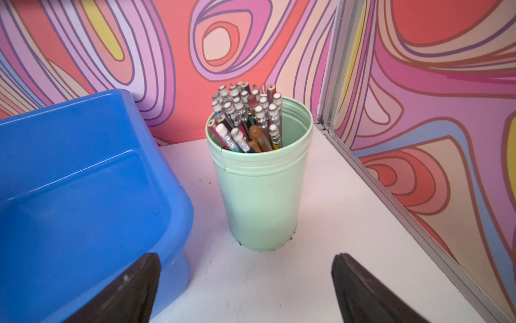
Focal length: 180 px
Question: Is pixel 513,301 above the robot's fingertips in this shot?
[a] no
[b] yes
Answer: a

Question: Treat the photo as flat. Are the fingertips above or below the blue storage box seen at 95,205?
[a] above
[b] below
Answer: b

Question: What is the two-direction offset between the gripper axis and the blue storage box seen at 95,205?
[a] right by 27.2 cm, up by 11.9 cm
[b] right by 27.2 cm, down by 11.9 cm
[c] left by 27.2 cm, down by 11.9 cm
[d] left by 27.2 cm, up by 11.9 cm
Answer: c

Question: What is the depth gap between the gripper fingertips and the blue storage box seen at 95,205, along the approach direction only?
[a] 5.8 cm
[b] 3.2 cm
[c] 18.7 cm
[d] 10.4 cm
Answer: c

